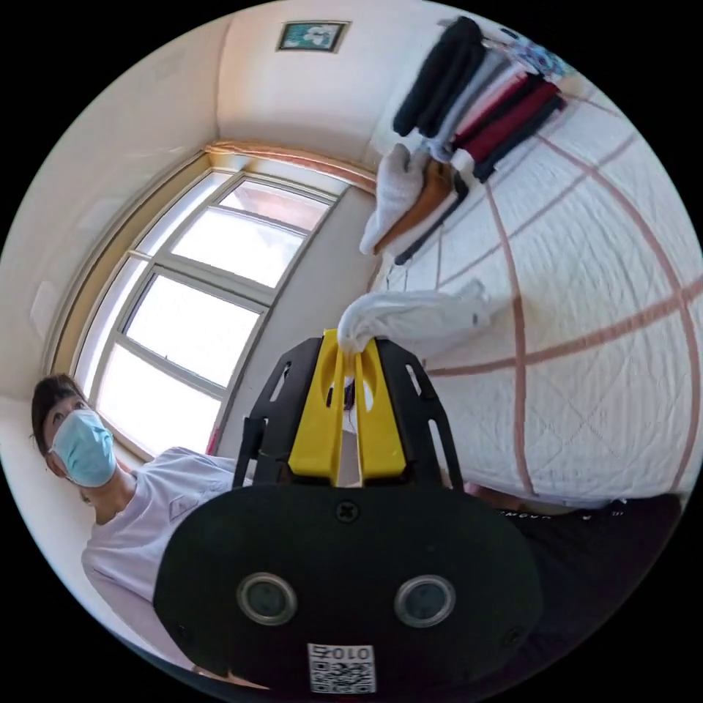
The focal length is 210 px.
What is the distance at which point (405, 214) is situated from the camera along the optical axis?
51.8cm

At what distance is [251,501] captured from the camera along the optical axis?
0.149 ft

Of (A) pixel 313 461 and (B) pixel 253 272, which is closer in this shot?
(A) pixel 313 461

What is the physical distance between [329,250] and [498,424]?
153.2 cm

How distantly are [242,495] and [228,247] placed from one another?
6.231 feet

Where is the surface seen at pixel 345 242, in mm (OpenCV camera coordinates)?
(-28, -910, 1431)

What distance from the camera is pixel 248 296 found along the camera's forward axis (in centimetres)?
133.9

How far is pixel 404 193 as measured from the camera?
443 mm

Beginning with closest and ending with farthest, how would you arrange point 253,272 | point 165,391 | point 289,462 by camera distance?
point 289,462
point 165,391
point 253,272

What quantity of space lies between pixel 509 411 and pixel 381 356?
188 mm

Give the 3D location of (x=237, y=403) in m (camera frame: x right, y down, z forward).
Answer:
(-0.664, 0.256, 1.108)

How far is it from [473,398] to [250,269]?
1662 mm

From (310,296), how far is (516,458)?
4.349 feet

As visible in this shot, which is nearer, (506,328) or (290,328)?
(506,328)

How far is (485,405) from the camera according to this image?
215 mm

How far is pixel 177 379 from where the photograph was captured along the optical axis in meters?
1.12

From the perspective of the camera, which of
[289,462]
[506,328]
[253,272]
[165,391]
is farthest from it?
[253,272]

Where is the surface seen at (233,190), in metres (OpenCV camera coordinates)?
(-1.236, -1.830, 1.541)

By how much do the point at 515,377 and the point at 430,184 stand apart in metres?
0.54

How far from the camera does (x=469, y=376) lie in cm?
25.3

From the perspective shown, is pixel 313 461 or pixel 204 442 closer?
pixel 313 461

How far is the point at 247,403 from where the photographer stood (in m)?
1.12

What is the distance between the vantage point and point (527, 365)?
168mm
